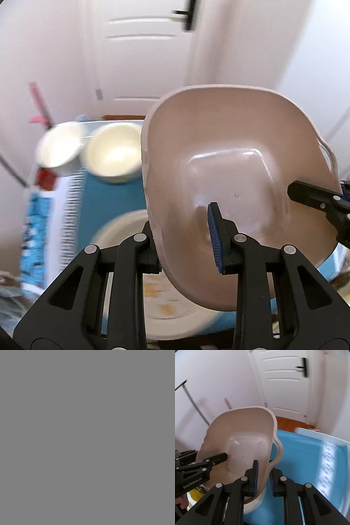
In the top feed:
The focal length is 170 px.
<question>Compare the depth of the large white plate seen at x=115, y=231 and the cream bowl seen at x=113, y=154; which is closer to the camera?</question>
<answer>large white plate</answer>
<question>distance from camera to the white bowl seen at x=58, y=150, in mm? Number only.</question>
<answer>243</answer>
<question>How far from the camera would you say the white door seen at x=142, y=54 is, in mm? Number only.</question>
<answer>753</answer>
